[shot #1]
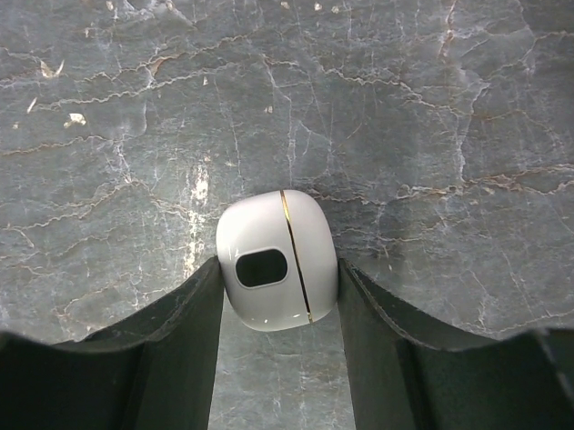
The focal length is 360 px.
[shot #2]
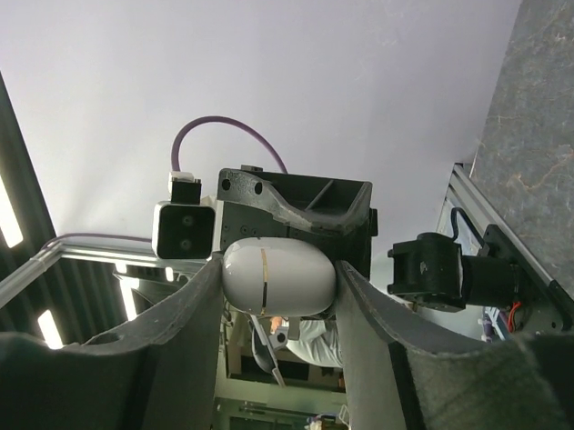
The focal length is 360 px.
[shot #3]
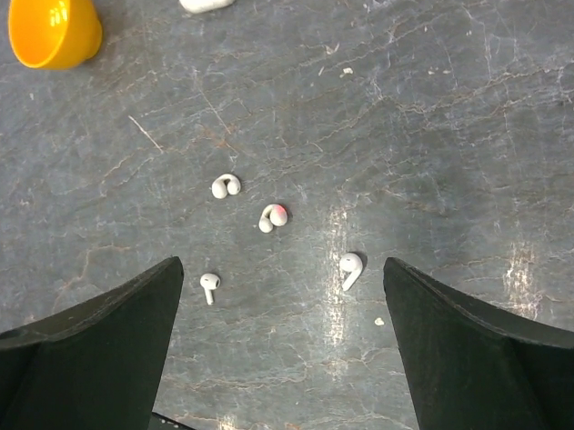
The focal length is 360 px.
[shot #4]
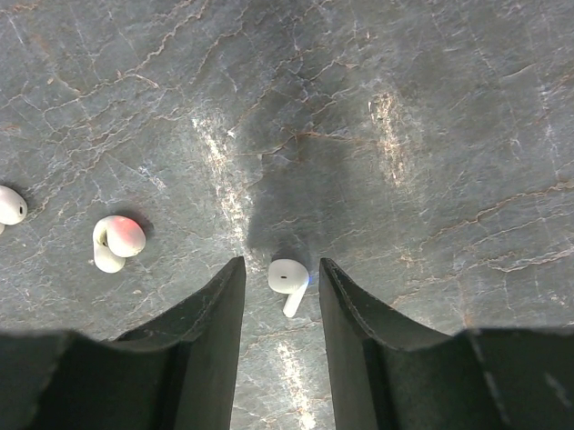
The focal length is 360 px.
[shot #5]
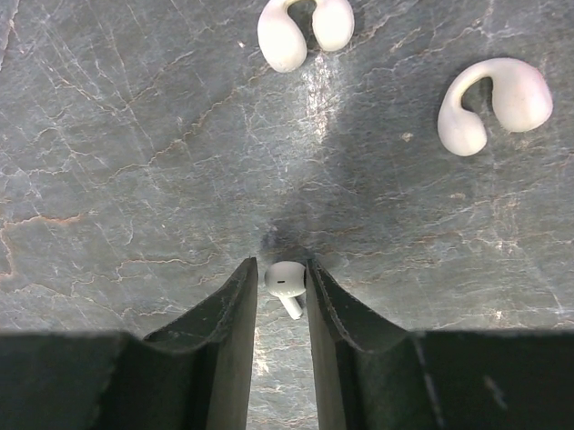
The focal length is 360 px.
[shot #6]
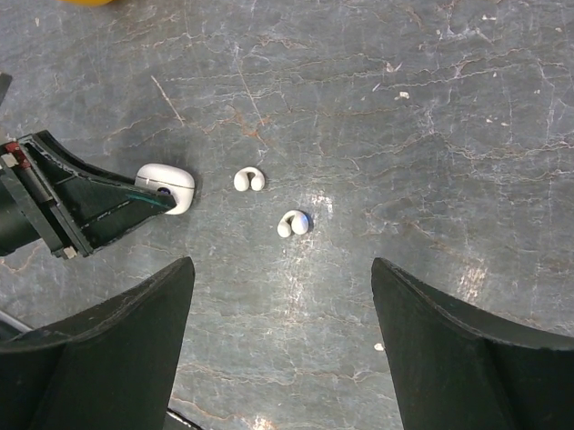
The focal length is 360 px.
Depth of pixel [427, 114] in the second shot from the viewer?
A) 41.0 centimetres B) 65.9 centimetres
B
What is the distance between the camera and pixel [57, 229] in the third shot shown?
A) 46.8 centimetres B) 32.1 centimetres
A
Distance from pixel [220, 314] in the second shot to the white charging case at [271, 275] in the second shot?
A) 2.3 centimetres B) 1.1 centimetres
A
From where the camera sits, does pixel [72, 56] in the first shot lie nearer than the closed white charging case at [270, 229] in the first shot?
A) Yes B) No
B
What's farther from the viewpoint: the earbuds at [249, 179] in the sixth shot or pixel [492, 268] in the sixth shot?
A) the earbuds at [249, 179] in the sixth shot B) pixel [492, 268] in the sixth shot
A
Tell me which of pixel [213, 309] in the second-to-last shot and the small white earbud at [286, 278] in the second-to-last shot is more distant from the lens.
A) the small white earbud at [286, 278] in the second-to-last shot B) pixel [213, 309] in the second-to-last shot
A
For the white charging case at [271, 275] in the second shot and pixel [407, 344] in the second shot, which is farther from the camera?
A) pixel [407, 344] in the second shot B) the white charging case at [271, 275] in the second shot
B
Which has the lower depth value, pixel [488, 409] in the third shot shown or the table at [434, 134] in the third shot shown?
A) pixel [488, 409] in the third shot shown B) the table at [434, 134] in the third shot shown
A
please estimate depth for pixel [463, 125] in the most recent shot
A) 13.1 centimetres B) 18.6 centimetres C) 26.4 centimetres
C
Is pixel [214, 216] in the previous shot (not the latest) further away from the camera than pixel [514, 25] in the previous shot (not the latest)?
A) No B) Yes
B
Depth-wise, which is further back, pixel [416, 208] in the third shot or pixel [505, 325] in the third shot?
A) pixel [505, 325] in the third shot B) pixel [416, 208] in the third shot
B
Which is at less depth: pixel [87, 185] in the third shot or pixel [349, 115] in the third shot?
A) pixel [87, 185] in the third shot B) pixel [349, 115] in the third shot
B
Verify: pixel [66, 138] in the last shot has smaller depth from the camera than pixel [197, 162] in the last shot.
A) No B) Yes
A
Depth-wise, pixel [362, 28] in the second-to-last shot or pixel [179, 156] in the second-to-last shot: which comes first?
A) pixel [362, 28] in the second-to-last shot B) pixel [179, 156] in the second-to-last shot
A
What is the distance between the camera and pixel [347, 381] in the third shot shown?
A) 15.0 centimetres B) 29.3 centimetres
B
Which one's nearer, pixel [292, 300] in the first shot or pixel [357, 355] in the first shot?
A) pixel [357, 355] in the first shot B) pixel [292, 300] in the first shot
A
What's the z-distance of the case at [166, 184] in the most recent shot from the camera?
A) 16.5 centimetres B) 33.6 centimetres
B
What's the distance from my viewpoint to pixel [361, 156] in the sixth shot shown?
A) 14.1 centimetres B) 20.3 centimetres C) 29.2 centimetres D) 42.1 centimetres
C
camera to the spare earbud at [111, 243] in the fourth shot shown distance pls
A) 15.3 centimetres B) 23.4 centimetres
A
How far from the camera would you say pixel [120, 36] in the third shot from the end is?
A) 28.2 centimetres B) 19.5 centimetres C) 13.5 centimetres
C
